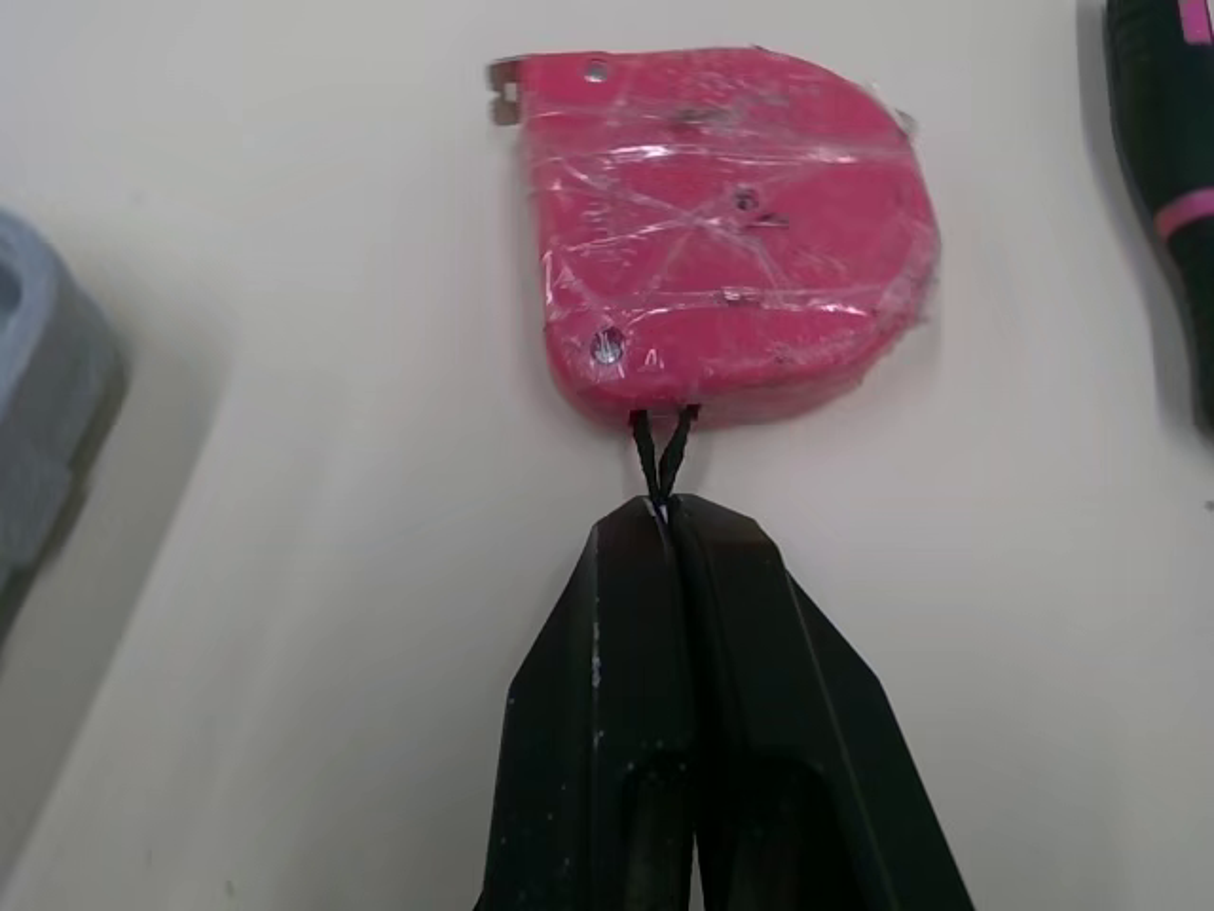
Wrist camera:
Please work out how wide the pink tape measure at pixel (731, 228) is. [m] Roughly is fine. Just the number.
0.06

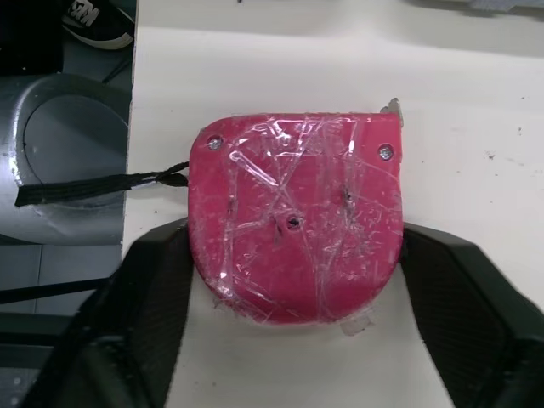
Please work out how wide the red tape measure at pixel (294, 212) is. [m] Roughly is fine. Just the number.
0.05

